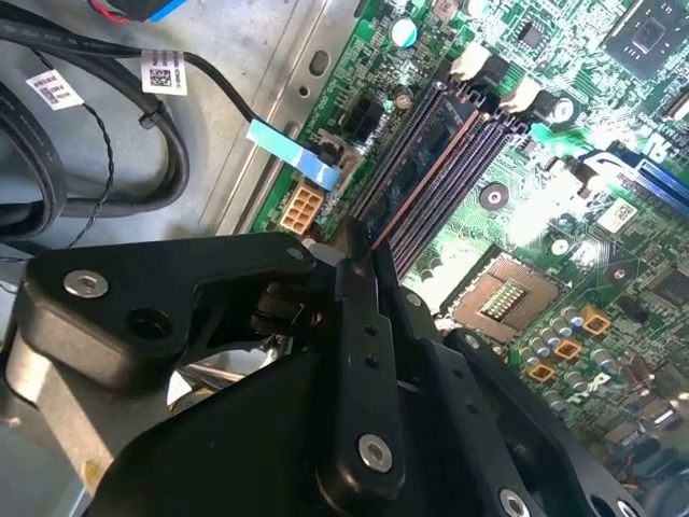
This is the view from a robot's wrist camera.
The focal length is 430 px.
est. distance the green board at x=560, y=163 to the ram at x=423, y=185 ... 5.4 centimeters
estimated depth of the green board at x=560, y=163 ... 16.5 centimeters
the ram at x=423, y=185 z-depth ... 16.4 centimeters
